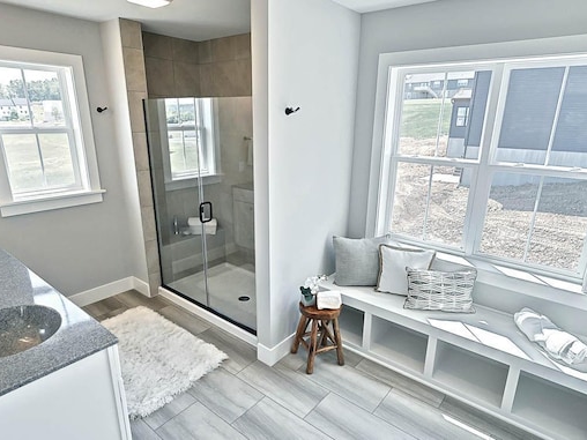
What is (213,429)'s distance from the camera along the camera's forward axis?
1.97 m

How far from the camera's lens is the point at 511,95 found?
2.23 meters

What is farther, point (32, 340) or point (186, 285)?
point (186, 285)

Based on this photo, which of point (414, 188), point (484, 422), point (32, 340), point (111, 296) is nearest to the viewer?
point (32, 340)

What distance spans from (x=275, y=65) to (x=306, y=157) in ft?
2.12

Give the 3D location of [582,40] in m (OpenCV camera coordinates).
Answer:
(1.56, -0.97, 1.90)

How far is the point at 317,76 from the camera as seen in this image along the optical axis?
2.34m

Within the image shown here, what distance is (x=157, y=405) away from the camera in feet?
6.86

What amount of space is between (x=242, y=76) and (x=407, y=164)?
190 cm

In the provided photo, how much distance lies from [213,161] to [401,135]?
1.65 m

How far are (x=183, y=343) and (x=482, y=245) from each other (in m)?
2.37

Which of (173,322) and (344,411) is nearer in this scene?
(344,411)

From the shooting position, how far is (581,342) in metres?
2.02

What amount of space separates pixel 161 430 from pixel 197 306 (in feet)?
4.12

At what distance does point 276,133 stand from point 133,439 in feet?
6.36

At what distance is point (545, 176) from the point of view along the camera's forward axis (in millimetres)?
2199

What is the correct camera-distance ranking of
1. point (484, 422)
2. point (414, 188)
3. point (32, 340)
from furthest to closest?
point (414, 188) → point (484, 422) → point (32, 340)

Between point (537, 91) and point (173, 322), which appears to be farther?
point (173, 322)

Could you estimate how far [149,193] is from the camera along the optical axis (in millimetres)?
3186

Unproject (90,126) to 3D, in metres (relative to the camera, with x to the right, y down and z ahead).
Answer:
(-1.77, -0.82, 2.94)

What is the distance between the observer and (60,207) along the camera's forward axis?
287 centimetres

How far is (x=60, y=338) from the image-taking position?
4.20ft

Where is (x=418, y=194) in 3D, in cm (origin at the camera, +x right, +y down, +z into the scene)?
(99, -20, 275)
